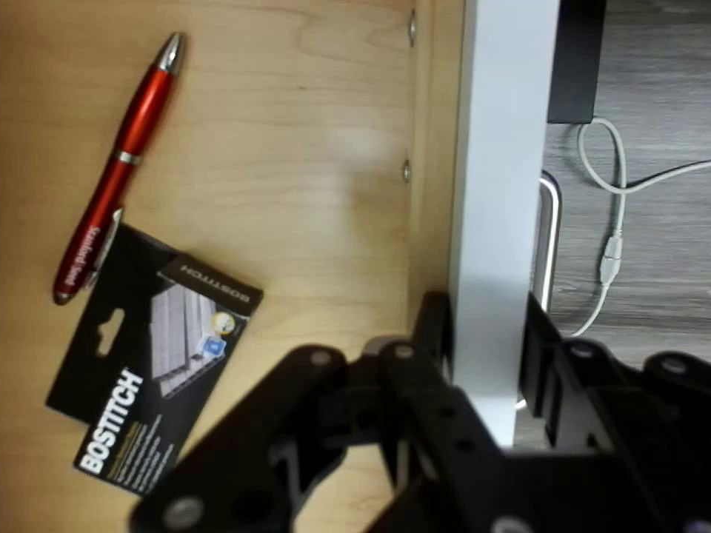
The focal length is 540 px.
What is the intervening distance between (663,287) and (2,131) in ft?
3.221

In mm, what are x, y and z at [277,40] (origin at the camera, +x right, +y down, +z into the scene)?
(-32, -94, 226)

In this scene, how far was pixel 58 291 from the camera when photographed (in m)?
0.261

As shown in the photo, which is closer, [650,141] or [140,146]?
[140,146]

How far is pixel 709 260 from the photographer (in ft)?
3.006

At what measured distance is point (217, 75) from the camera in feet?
0.761

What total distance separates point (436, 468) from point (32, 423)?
0.909 ft

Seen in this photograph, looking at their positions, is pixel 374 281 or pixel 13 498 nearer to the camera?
pixel 374 281

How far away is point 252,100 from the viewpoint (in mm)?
234

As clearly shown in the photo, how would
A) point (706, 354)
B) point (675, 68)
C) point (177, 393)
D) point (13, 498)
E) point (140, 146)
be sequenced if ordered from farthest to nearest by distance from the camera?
point (706, 354) > point (675, 68) > point (13, 498) > point (177, 393) > point (140, 146)

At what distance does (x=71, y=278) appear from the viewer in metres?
0.257

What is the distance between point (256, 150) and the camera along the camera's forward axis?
0.240 metres

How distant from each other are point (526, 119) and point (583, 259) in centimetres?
88.2

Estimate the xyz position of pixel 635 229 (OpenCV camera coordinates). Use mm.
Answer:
(476, -62, 907)

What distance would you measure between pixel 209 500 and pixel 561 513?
5.3 centimetres

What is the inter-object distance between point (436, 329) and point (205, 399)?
0.162m

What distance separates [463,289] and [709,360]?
3.437 ft

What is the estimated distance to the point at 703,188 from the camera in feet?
2.904

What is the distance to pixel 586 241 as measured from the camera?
2.999ft

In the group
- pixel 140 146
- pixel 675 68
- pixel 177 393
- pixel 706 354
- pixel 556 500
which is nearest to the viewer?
pixel 556 500

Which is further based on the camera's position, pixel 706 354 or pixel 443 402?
pixel 706 354

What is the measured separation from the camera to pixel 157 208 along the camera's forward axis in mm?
251

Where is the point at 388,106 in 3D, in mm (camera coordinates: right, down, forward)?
(14, -68, 231)
